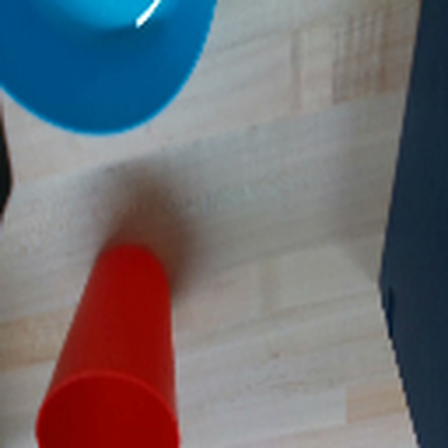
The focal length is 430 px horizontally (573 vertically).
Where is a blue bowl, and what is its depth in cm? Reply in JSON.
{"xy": [89, 78], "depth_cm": 19.0}
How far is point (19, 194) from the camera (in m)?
0.238
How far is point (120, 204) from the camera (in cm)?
24.4
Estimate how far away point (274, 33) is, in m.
0.211
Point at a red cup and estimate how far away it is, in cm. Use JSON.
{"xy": [113, 386], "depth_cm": 25.2}
